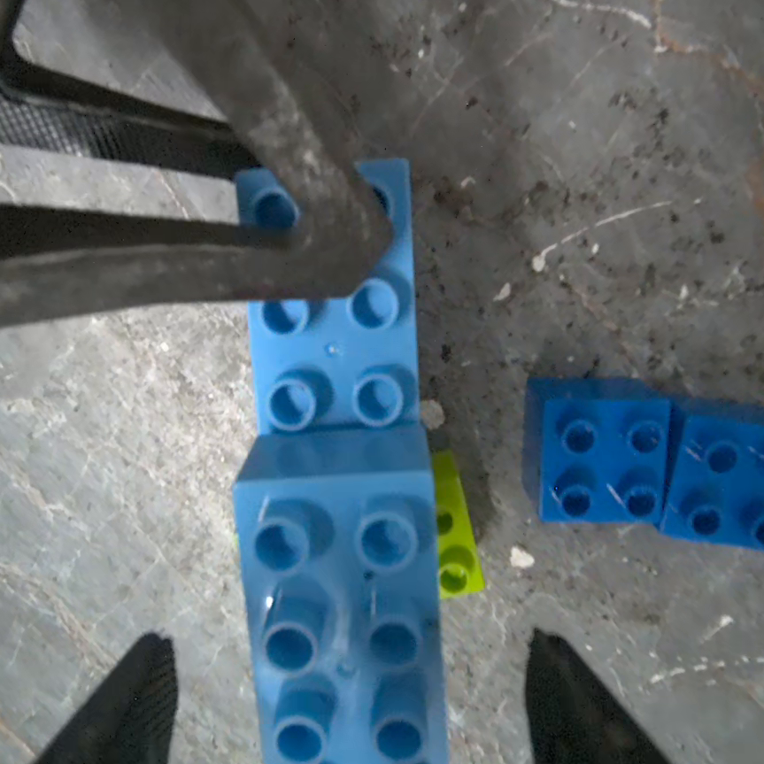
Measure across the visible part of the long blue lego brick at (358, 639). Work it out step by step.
Physical size ≈ 2.8 cm
Edge pixels: (250, 648), (439, 634)
Apparent size = √((439 − 250)² + (648 − 634)²) = 190 px
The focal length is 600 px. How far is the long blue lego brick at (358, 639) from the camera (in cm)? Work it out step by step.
Depth = focal length × physical size ÷ apparent size = 600 × 2.8 ÷ 190 = 8.8 cm
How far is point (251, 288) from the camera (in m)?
0.10
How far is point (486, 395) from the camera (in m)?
0.17
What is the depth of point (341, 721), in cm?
9.2
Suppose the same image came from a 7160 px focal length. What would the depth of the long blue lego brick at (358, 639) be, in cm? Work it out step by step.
Depth = focal length × physical size ÷ apparent size = 7160 × 2.8 ÷ 190 = 105.5 cm
